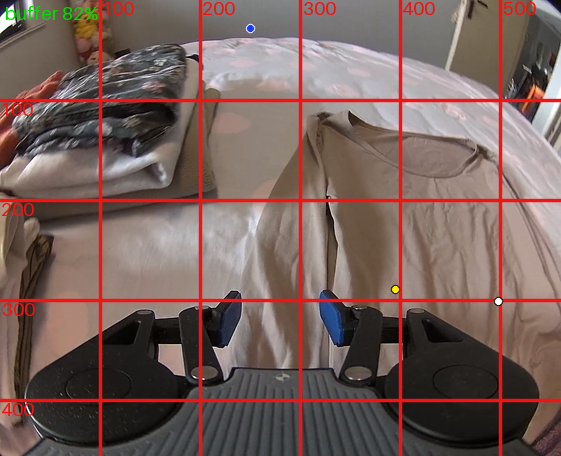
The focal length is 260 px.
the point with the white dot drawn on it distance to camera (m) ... 0.214
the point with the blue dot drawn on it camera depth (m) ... 1.290
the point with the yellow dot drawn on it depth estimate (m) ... 0.226
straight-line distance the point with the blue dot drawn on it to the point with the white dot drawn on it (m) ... 1.812
